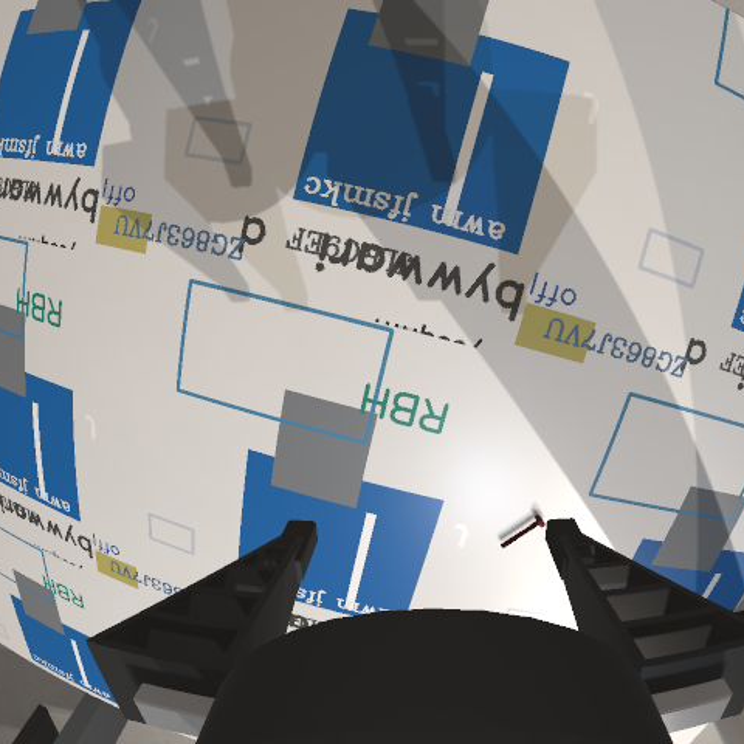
In the wrist camera image, pointing straight at point (101, 174) requires the gripper to move up.
Relative to the end effector, the bolt @ (526, 530) falls on the right.
To be in line with point (349, 180), the fingertips should slide 36 mm to the left.
Taken left-right from the claw, point (101, 174) is located 174 mm to the left.
Judging by the wrist camera, the tool tip reaches alignment with point (349, 180) by moving up.
